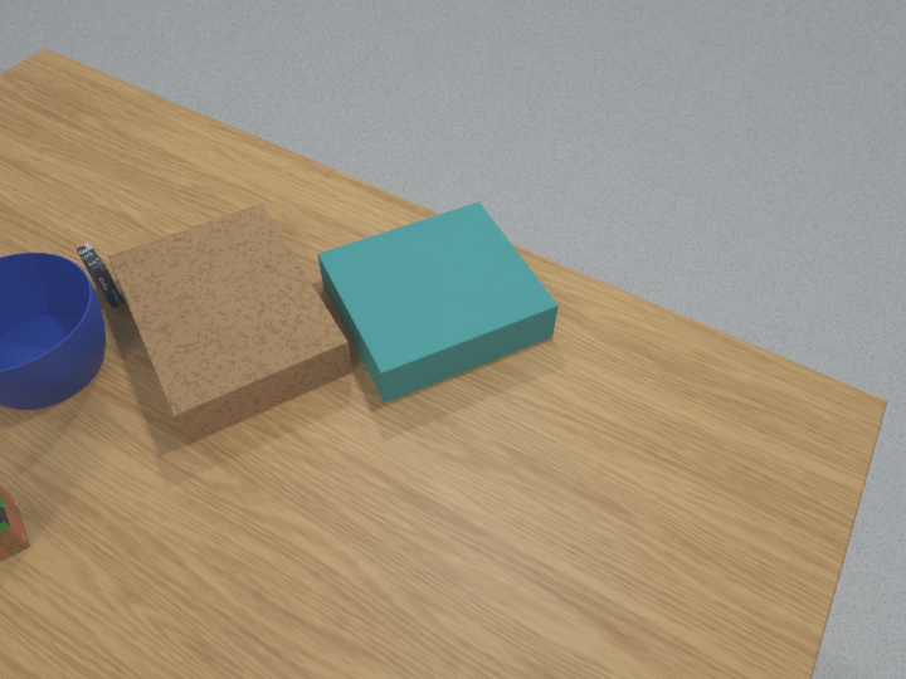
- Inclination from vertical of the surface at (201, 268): 90 degrees
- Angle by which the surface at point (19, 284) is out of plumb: 9 degrees
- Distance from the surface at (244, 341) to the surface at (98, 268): 17.3 centimeters
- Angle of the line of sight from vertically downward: 38 degrees
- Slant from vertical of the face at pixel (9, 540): 0 degrees
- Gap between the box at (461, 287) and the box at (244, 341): 1.3 centimeters
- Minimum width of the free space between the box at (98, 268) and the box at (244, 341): 0.5 centimeters
